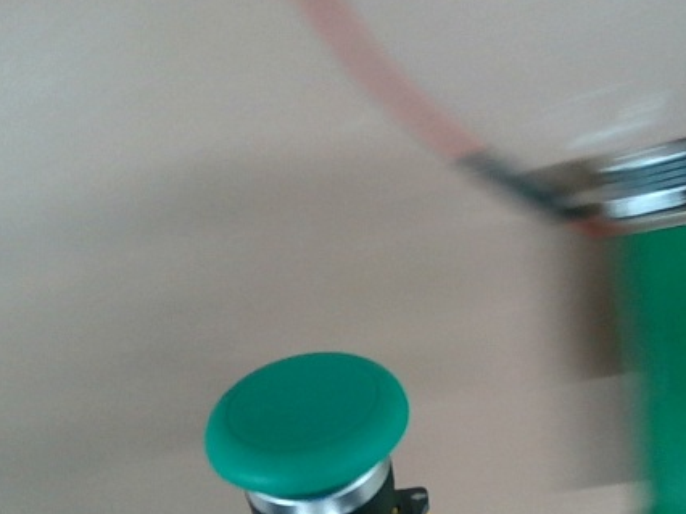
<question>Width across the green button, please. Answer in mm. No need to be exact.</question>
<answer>My estimate is 39 millimetres.</answer>
